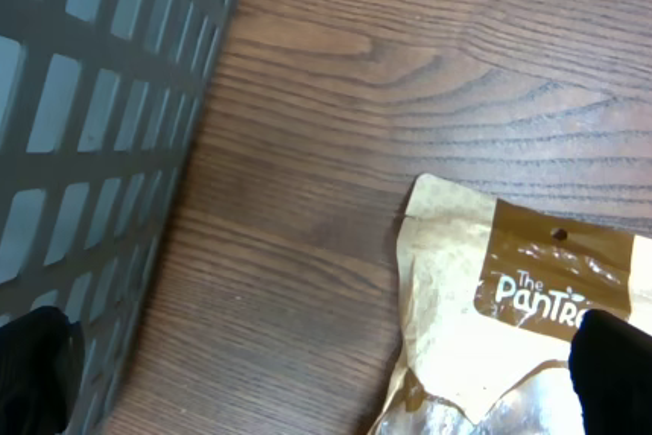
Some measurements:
remaining stroke from the gripper tips to the grey basket at pixel (29, 2) (cm) = 5
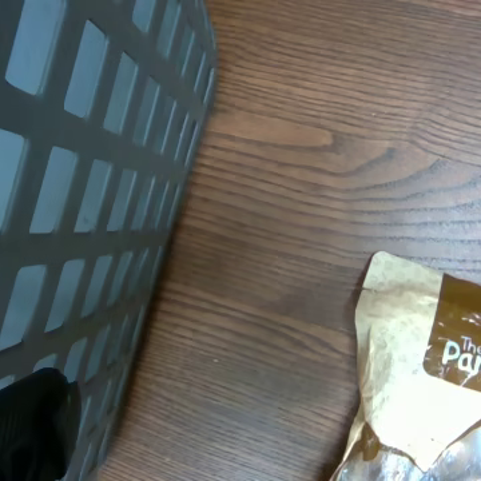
remaining stroke from the gripper tips to the grey basket at pixel (32, 100) (cm) = 4
